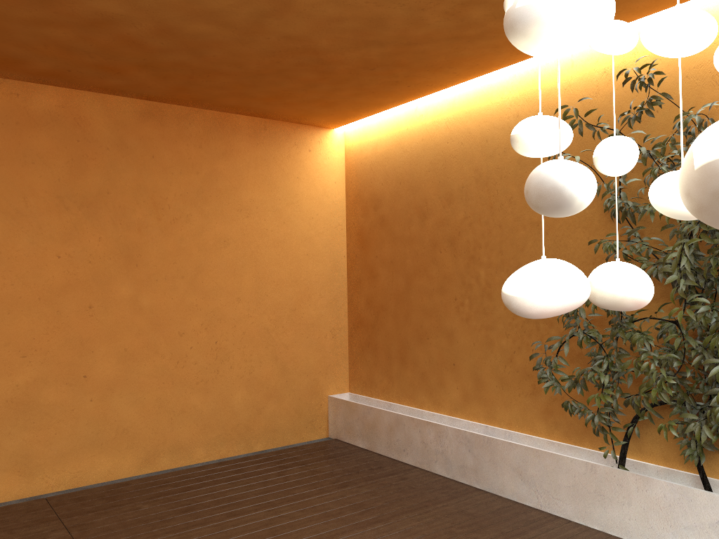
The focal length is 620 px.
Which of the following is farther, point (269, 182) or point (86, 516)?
point (269, 182)

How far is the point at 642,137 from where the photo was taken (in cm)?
372

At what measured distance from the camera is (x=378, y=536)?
3.66 metres

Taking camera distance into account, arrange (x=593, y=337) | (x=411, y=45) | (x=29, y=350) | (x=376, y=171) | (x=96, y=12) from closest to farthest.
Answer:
(x=96, y=12)
(x=593, y=337)
(x=411, y=45)
(x=29, y=350)
(x=376, y=171)

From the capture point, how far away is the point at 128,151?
494cm

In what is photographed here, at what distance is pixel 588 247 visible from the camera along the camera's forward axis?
4.02 metres

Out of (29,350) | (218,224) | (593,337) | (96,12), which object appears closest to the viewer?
(96,12)

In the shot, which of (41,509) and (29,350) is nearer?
(41,509)

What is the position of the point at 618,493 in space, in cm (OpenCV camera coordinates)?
(149, 129, 359)

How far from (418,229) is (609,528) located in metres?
2.68

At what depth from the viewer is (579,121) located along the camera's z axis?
3.70 m

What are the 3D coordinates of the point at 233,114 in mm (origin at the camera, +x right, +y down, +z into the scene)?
(-1111, -1364, 5487)

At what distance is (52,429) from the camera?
457cm

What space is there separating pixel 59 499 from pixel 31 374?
2.97 feet

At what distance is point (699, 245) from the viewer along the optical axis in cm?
346

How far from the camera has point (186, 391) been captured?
5.18 m

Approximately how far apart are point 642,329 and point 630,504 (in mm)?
1008

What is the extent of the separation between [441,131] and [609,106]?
150 centimetres

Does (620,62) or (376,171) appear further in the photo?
(376,171)

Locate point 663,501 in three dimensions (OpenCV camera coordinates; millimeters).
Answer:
(1650, 1258, 3376)

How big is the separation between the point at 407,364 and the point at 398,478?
1.07 m

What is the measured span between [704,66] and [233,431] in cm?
440

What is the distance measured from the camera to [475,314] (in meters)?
4.80
